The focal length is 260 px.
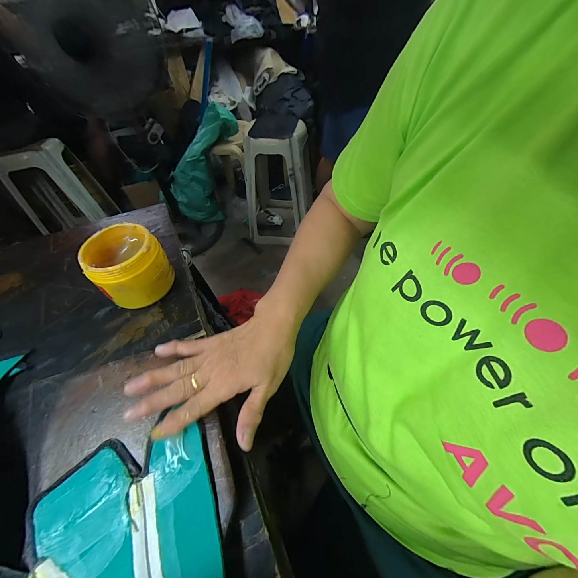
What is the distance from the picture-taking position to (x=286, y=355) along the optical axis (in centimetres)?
26.6

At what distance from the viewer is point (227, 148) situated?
1320 mm

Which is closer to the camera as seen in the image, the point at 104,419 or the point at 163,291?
the point at 104,419

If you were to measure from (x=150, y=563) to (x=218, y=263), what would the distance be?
1.306m

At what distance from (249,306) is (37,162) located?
1.181 m

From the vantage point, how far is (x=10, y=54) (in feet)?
3.500

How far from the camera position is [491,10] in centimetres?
13.8

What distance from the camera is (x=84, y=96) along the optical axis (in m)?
1.332

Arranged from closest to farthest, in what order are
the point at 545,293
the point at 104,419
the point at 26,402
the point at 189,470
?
the point at 545,293 < the point at 189,470 < the point at 104,419 < the point at 26,402

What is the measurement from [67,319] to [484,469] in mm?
494

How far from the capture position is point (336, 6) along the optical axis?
96.1 centimetres

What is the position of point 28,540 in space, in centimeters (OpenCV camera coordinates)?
(-21.3, 20.6, 21.2)

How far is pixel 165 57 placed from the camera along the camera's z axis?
4.344ft

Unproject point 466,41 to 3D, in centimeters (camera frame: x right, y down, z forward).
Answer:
(10.1, -14.1, 14.8)

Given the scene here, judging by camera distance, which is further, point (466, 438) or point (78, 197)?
point (78, 197)

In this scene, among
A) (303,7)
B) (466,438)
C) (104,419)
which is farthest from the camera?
(303,7)

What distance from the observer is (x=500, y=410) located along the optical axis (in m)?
0.152

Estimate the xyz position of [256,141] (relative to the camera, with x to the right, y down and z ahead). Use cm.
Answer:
(-13.5, -61.2, 107.7)

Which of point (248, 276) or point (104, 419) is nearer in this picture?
point (104, 419)

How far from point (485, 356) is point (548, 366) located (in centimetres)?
3.1

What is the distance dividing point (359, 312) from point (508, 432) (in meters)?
0.125

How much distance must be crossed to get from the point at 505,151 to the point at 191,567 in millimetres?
353

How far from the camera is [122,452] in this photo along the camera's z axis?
0.251 meters
